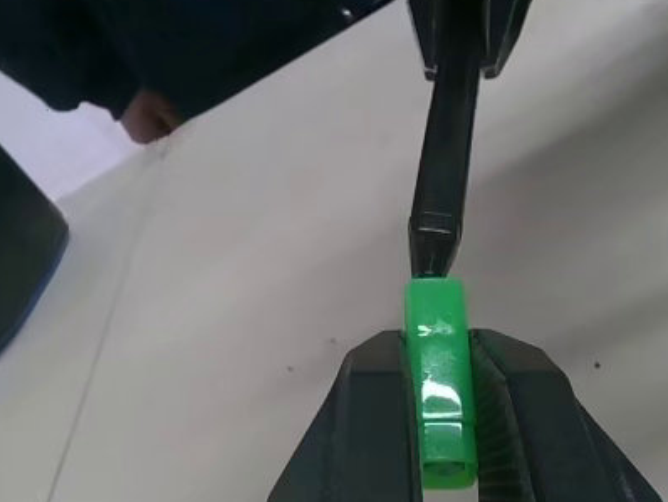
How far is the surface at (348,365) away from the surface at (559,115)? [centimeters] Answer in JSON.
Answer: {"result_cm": 24.4}
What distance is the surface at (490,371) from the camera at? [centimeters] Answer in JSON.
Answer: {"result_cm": 8.3}
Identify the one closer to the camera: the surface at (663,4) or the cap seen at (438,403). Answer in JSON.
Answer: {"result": "cap seen at (438,403)"}
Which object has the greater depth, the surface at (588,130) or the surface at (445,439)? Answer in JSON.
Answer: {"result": "surface at (588,130)"}
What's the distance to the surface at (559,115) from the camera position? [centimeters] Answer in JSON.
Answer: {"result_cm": 29.5}
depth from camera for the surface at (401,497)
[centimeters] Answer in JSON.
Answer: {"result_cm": 6.2}
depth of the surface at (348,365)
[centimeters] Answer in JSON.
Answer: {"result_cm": 8.5}
